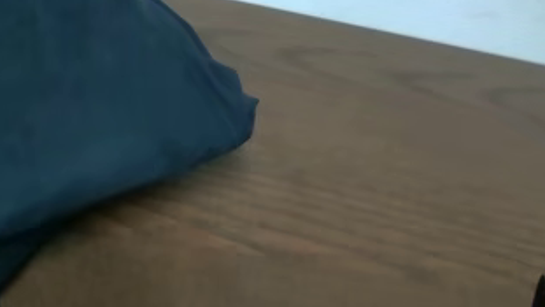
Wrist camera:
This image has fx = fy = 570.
(1) When you look at this picture and think about how far things are from the camera, which would you say is nearer, the point at 258,300 or the point at 300,37?
Solution: point at 258,300
(2) How much distance separates the camera from the point at 291,123? (in inches) Leave out the unit.
Solution: 17.3
(3) Tell me the distance between the point at 300,37 and the point at 291,123. (in inches) Leave out the unit.
Solution: 6.0
(4) I want to know how far the point at 204,285 is from the camera. (in inches) Leave out the unit.
Solution: 12.0
(5) depth from camera for the point at 174,232
(in inches) Leave out the unit.
Solution: 12.9
(6) What's the camera depth reading for the point at 228,130? (in inches) Leave out the unit.
Solution: 12.1
(7) does the point at 197,269 sit further than 8 in away from the lens
Solution: yes
